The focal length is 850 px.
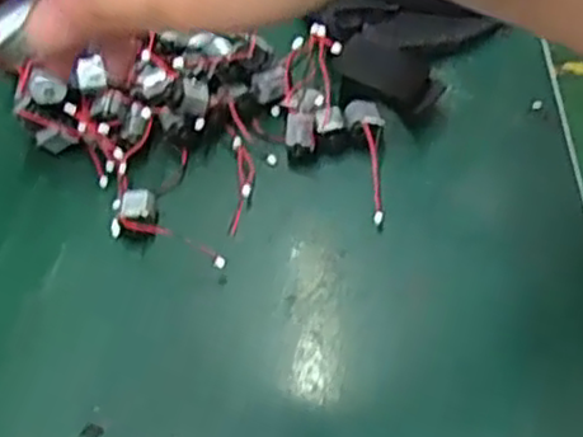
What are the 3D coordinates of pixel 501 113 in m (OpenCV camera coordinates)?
(0.125, -0.062, 0.508)

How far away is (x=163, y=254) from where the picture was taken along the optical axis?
457 millimetres

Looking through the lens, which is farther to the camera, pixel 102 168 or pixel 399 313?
pixel 102 168

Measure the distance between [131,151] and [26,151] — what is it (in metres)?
0.071

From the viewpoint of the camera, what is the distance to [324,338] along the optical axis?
1.339ft

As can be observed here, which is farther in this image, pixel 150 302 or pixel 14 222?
pixel 14 222

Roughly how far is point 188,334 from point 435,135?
18.9 centimetres

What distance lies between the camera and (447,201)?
0.476m

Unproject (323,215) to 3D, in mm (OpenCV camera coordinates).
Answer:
(17, -2, 462)

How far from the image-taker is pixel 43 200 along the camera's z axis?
498 millimetres

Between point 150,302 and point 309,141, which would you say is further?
point 309,141

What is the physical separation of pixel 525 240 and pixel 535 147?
0.210 ft

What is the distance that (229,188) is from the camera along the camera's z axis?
484 mm

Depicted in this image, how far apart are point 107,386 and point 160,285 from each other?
63 mm

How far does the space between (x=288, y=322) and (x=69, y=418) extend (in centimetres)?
11.3

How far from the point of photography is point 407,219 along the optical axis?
462 millimetres

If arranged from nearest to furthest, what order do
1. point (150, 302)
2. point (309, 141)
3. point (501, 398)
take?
point (501, 398)
point (150, 302)
point (309, 141)

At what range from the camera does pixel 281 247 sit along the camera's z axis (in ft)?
1.477

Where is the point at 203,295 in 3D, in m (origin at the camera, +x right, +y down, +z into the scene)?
(-0.045, 0.040, 0.439)

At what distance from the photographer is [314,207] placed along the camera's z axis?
46.6cm

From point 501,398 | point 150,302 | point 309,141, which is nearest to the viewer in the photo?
point 501,398

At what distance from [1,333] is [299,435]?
0.161 meters

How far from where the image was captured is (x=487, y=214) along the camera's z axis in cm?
47.2
